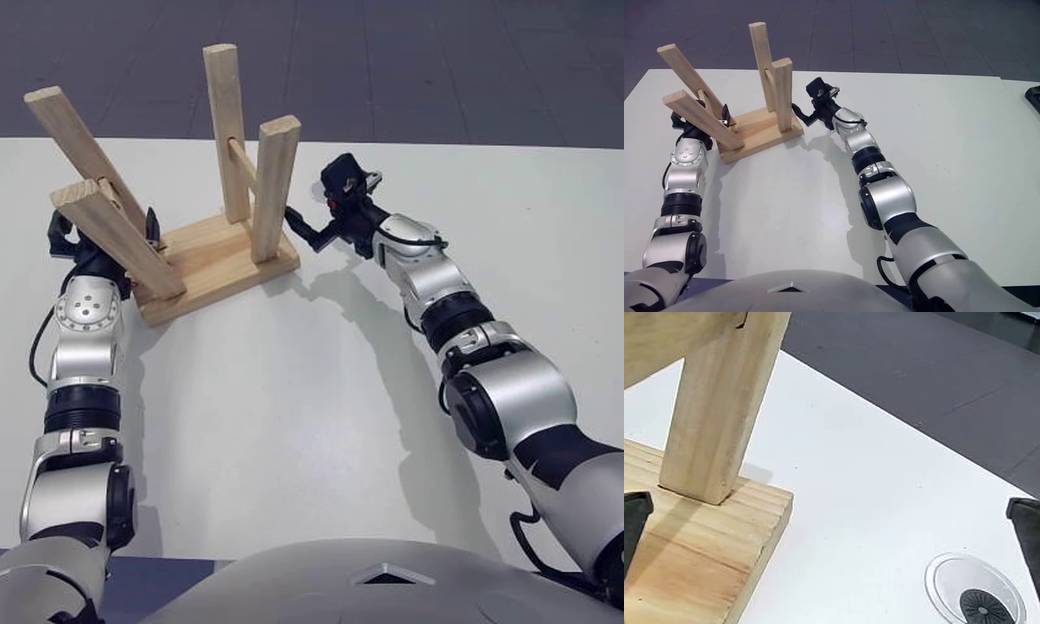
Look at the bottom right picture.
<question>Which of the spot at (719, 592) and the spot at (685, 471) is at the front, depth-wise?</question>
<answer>The spot at (719, 592)</answer>
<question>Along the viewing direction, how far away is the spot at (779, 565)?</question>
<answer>20.0 centimetres</answer>
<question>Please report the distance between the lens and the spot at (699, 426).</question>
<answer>18.1 centimetres</answer>
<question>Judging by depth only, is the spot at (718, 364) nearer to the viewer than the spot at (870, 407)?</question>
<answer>Yep</answer>
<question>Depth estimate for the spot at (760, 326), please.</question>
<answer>15.3 centimetres</answer>
